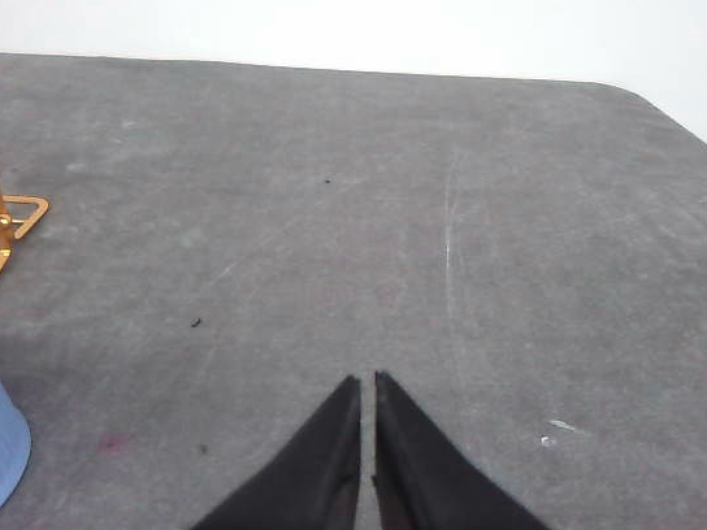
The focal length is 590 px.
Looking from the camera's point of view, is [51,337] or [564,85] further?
[564,85]

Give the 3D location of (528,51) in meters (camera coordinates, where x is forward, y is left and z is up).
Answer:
(0.681, -0.204, 0.250)

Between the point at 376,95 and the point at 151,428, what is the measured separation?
46.1 cm

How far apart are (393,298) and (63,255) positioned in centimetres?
19.5

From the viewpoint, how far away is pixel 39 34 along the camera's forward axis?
65.5cm

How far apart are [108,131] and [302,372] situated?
0.325 m

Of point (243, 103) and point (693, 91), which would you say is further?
point (693, 91)

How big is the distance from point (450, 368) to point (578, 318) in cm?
9.0

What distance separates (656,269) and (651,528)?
7.79 inches

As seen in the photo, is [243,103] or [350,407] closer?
[350,407]

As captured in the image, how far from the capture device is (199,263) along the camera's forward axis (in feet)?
1.157

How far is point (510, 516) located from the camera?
0.073m

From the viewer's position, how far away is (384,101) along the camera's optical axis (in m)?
0.610

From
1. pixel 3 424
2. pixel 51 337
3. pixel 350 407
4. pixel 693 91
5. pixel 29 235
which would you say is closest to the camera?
pixel 350 407

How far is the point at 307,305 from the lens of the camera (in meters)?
0.325

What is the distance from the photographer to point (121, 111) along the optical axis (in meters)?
0.537

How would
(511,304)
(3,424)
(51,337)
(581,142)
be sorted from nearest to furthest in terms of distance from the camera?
(3,424), (51,337), (511,304), (581,142)

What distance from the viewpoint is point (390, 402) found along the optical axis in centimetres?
11.0

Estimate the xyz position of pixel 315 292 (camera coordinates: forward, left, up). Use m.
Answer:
(0.335, 0.022, -0.016)

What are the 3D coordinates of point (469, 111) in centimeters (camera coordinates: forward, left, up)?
(60.5, -12.1, 16.0)

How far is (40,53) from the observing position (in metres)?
0.668

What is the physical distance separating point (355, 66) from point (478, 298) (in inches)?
17.04

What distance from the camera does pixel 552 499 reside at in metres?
0.234
